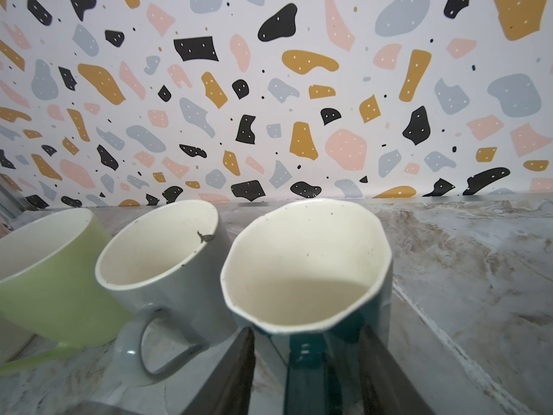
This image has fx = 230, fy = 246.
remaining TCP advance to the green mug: 60 millimeters
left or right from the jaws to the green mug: Left
